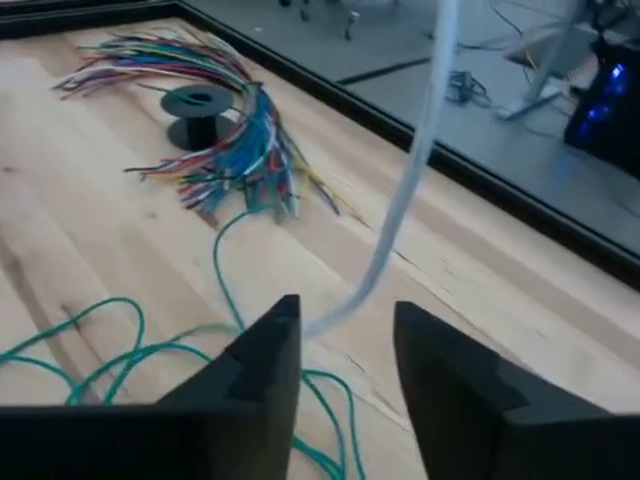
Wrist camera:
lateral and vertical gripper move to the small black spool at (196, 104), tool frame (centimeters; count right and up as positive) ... (-12, 4)
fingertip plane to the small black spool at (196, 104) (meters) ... 0.32
